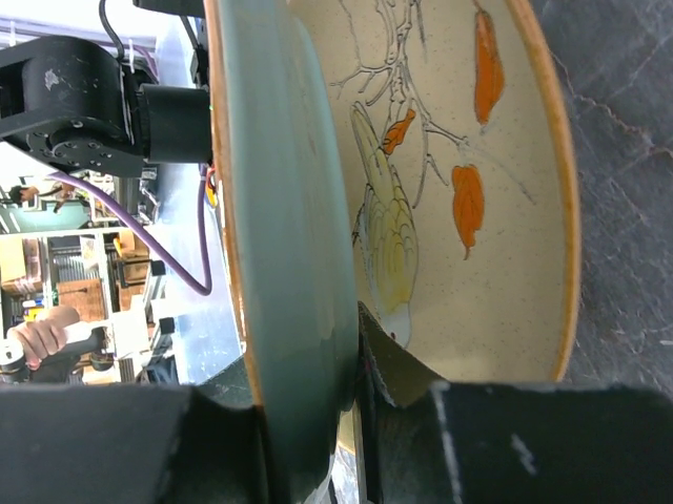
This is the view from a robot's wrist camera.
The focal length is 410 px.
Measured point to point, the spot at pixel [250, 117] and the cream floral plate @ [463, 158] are 0.084 meters apart.
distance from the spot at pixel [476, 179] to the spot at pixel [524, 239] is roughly 0.024 meters
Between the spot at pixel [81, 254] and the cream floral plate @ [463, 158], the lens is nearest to the cream floral plate @ [463, 158].
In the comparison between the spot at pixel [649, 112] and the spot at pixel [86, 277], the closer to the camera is the spot at pixel [649, 112].
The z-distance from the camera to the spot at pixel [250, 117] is 0.068 meters.
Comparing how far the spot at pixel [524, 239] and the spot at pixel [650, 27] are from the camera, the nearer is the spot at pixel [650, 27].
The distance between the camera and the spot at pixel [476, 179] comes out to 0.129 meters.
